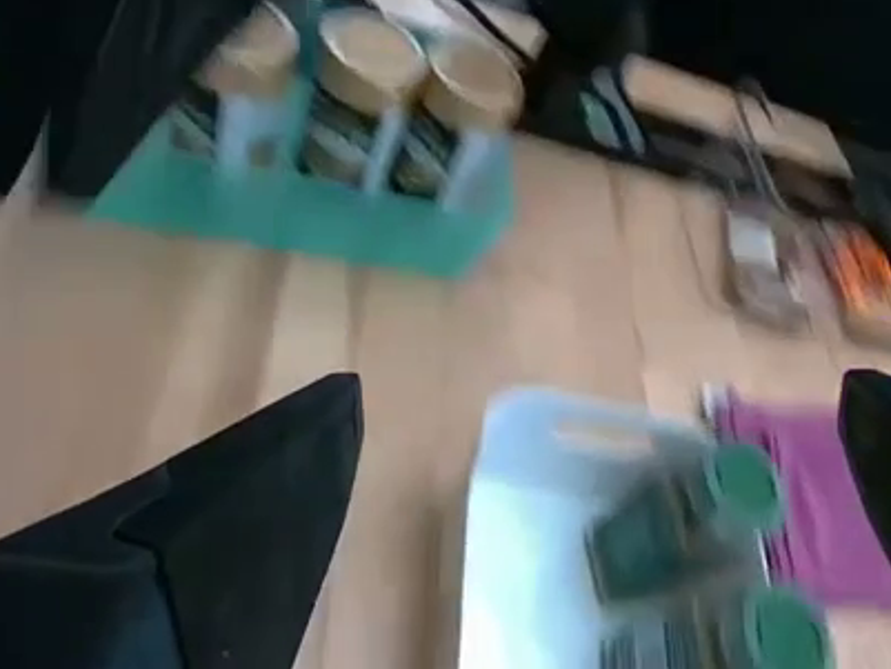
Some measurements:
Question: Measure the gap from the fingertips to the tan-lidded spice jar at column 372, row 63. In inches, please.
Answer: 13 inches

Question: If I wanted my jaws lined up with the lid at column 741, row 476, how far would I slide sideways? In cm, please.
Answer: right by 8 centimetres

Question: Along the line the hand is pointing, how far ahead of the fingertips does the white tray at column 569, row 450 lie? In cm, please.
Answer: 22 centimetres

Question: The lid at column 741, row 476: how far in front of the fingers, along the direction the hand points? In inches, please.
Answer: 7 inches

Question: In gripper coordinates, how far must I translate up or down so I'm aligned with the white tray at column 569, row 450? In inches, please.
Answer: down by 6 inches

